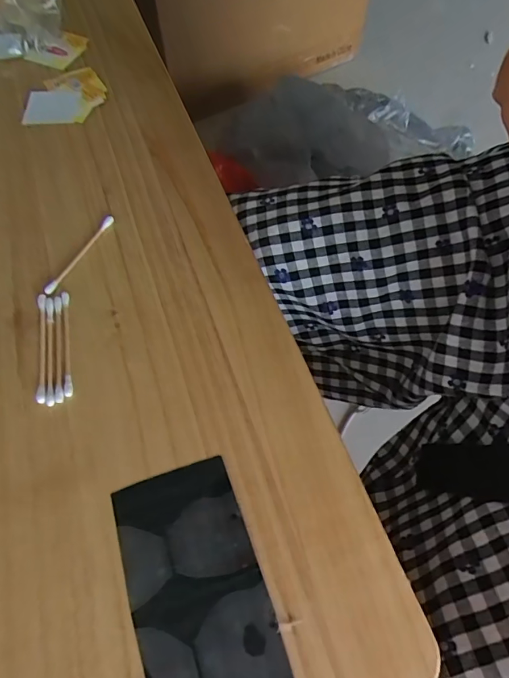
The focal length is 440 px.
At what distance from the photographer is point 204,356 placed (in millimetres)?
263

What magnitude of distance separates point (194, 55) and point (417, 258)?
1164 millimetres

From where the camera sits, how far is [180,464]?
23.4 centimetres

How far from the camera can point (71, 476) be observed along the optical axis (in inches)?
8.97

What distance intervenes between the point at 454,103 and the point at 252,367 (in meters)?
1.573

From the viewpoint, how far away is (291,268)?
12.62 inches

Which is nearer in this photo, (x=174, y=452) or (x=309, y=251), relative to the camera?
(x=174, y=452)

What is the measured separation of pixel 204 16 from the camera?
992 mm

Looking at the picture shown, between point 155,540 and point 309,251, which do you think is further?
point 309,251

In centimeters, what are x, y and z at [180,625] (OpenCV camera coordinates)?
(-3.4, 13.1, 20.0)

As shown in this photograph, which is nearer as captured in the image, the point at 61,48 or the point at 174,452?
the point at 174,452

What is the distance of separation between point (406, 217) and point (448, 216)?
0.027 metres

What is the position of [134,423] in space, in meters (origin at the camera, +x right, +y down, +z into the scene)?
(-0.067, 0.047, 0.243)

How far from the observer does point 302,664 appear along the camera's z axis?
0.195 meters

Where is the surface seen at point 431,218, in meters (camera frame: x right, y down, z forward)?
(0.117, -0.080, 0.289)

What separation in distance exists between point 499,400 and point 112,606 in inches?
9.44

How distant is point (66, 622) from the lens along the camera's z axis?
0.650ft

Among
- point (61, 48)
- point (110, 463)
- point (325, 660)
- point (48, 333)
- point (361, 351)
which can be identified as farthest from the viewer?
point (61, 48)

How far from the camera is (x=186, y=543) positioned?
8.50 inches

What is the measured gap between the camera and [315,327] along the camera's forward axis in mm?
363

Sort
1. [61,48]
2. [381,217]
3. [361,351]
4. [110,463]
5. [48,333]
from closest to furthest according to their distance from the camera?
[110,463], [48,333], [381,217], [361,351], [61,48]

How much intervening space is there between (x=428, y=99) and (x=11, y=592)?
164.3 centimetres

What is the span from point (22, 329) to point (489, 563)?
29.8 centimetres
